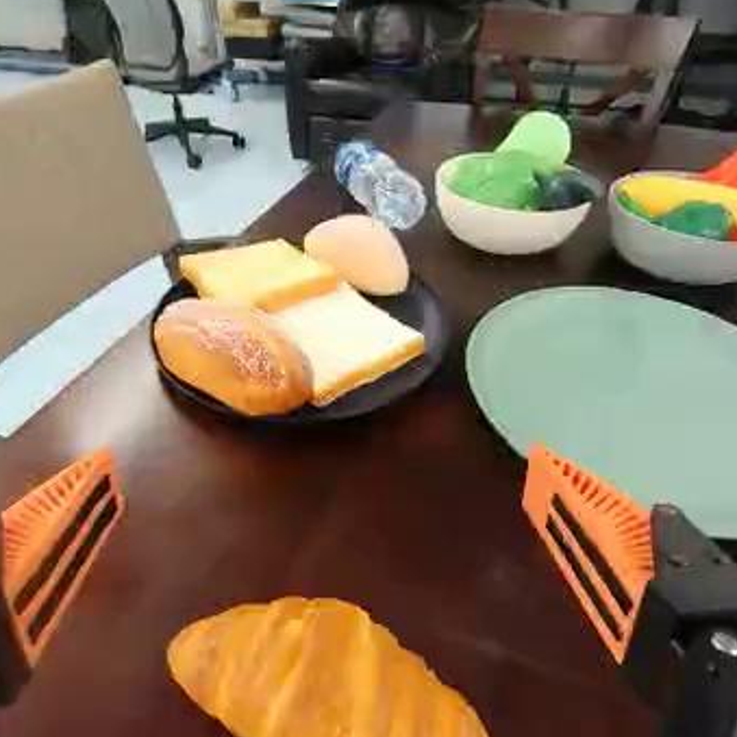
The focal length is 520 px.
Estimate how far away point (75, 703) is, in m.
0.246
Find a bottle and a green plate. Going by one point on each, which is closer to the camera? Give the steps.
Bottle: at (381, 185), depth ≈ 60.7 cm
Green plate: at (638, 385), depth ≈ 40.9 cm
Comparison: 40.9 < 60.7
Closer to the camera: green plate
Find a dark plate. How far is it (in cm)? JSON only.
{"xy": [416, 305], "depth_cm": 48.4}
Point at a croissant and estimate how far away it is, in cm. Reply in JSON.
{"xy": [298, 675], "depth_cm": 21.4}
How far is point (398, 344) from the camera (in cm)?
42.0
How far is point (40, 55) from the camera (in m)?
3.996
